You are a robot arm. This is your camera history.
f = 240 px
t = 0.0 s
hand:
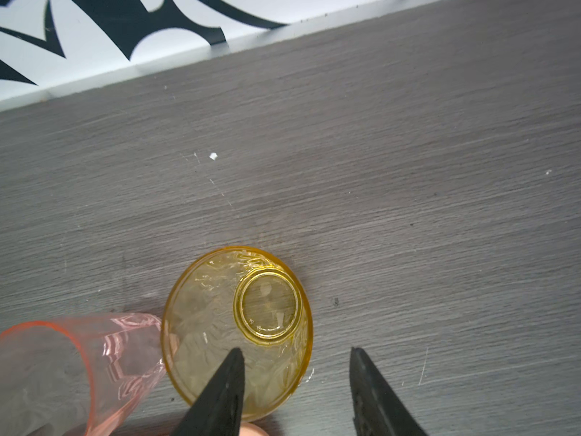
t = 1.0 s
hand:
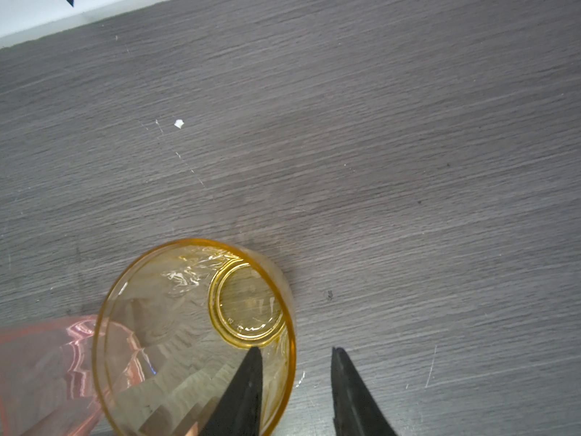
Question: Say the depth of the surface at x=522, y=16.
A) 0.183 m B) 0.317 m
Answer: A) 0.183 m

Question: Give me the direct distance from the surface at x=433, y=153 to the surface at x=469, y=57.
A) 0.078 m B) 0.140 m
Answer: A) 0.078 m

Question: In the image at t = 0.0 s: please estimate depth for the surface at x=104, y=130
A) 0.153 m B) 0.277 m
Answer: B) 0.277 m

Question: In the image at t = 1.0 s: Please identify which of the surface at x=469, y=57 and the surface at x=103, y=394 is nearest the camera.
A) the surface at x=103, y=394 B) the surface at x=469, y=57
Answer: A) the surface at x=103, y=394

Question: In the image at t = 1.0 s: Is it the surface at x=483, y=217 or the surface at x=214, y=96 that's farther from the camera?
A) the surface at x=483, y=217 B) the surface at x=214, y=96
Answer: B) the surface at x=214, y=96

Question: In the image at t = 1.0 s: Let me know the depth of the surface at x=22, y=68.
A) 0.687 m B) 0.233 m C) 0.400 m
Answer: B) 0.233 m

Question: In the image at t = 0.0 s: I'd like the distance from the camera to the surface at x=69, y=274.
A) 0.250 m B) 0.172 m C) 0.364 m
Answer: A) 0.250 m

